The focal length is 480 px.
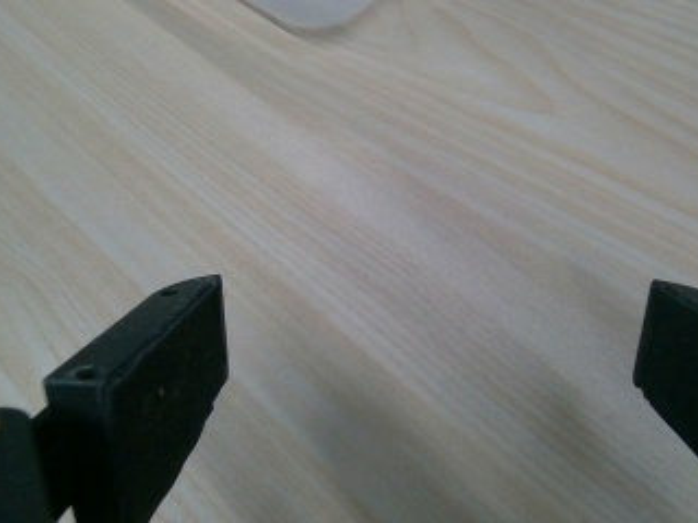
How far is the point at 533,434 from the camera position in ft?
0.367

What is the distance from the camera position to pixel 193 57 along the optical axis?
0.188 meters

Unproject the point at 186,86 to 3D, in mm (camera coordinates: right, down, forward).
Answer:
(-61, -66, 182)

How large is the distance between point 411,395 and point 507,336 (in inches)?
1.18

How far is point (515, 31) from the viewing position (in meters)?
0.175

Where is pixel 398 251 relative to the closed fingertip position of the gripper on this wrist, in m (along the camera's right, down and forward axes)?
(-0.002, -0.009, 0.028)

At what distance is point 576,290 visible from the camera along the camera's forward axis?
0.127 metres

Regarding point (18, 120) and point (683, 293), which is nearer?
point (683, 293)

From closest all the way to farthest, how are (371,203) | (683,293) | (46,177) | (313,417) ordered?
(683,293)
(313,417)
(371,203)
(46,177)

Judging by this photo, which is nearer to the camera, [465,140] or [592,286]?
[592,286]

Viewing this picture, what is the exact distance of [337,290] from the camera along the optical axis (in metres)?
0.136

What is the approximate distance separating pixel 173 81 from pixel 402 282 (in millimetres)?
120

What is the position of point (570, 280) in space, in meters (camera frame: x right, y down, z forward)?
(0.062, 0.005, 0.128)

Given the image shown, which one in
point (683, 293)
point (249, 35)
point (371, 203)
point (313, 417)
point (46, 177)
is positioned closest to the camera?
point (683, 293)

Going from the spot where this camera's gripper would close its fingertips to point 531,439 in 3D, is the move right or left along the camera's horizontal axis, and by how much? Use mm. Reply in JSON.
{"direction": "right", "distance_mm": 27}

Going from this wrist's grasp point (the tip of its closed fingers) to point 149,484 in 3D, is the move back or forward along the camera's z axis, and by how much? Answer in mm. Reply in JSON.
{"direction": "back", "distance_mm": 44}

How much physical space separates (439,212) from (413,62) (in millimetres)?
66

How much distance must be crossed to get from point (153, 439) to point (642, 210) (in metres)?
0.139

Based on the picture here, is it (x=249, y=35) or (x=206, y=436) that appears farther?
(x=249, y=35)

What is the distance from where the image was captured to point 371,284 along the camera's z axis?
13.5 cm

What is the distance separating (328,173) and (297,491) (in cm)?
9.3

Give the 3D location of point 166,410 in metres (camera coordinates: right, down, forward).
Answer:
(-0.026, 0.022, 0.071)

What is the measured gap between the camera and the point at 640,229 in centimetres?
13.2

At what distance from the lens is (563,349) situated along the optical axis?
120 millimetres

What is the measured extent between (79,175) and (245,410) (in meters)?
0.104

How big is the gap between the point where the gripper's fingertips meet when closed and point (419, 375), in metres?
0.026

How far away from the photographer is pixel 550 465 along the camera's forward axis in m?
0.109
